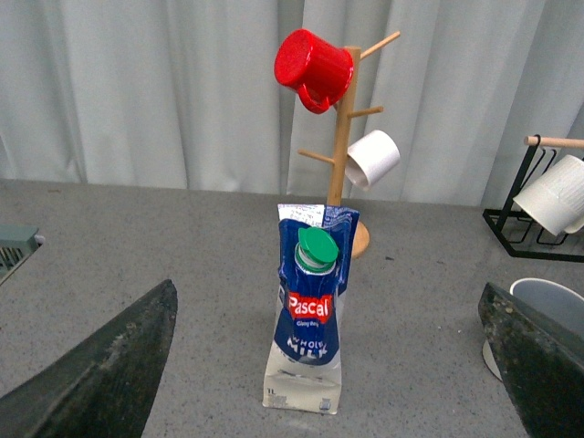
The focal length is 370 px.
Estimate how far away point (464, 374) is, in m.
0.403
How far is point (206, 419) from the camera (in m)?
0.346
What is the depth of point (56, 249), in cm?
54.5
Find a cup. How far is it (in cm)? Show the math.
Position in the image: (313, 67)
Endpoints: (276, 53), (346, 89)
Apparent size = √((346 − 276)² + (89 − 53)²) = 79 px
Physical size ≈ 9.4 cm
Depth = focal length × physical size / apparent size = 370 × 9.4 / 79 = 44.0 cm
